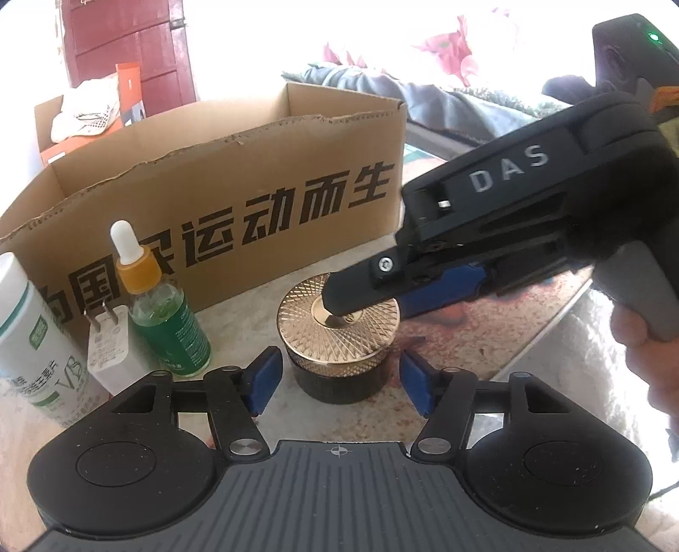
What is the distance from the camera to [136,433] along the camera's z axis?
0.183ft

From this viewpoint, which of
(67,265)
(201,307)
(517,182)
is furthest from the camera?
(201,307)

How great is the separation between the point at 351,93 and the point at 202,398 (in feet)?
0.810

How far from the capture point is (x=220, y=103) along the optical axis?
30.0 cm

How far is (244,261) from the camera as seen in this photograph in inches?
7.91

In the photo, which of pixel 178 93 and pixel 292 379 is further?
pixel 178 93

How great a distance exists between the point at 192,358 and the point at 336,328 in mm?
86

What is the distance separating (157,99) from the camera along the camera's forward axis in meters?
1.435

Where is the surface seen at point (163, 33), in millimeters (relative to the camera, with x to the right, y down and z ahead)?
(-1012, -1403, 1185)

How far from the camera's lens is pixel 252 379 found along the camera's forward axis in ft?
0.347

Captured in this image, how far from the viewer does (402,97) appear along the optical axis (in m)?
0.537

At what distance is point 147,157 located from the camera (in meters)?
0.287

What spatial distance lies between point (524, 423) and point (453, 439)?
19 mm

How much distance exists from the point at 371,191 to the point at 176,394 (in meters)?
0.186

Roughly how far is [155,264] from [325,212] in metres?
0.118

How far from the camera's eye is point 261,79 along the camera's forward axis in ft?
5.425

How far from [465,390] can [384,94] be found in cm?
67.2

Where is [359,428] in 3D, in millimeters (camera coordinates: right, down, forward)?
(9, 72, 143)

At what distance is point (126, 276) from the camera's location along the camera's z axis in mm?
120

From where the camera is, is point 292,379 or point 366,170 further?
point 366,170

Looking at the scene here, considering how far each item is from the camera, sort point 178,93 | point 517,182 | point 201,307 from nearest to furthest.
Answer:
point 517,182
point 201,307
point 178,93

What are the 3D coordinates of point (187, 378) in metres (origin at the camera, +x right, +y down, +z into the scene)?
(-0.090, 0.057, 0.165)

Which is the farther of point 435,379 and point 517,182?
point 435,379
